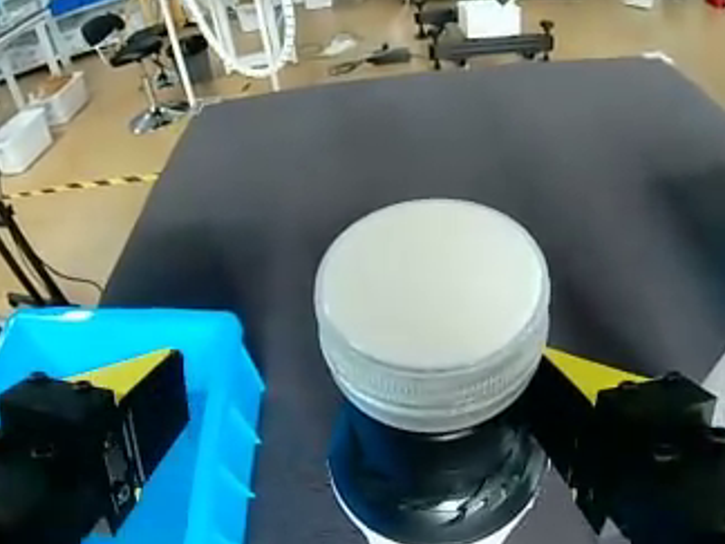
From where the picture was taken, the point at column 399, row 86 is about 0.5 m away.
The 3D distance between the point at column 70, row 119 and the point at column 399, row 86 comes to 2.9 m.
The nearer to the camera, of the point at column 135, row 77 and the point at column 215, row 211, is the point at column 215, row 211.
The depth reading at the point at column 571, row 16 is 2.7 m.
